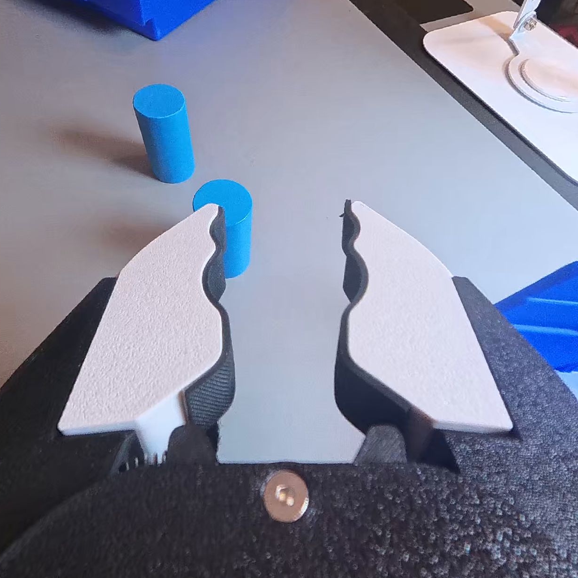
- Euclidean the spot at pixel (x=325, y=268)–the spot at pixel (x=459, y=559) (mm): 200
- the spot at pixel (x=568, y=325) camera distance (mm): 182
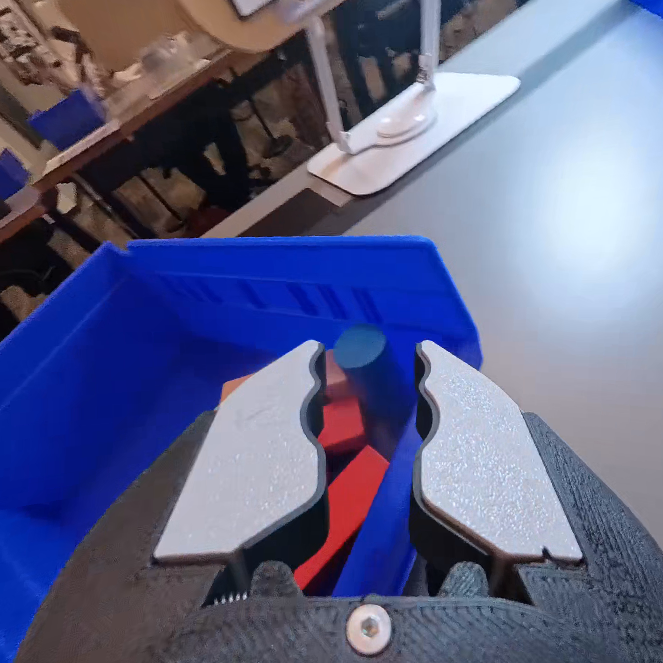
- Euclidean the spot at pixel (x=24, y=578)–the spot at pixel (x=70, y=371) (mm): 149
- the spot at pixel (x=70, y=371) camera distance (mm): 311
